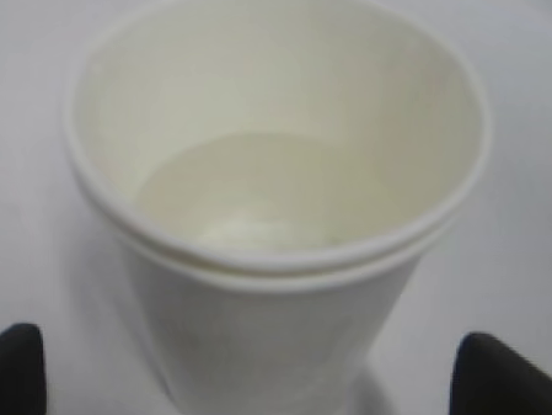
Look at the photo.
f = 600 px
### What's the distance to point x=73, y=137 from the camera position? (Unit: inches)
~8.9 inches.

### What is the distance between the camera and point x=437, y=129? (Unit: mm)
~244 millimeters.

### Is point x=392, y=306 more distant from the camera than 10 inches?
No.

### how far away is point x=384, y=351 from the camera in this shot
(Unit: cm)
~17.5 centimeters.

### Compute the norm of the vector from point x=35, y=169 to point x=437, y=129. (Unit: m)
~0.154 meters.

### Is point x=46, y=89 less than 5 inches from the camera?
No.

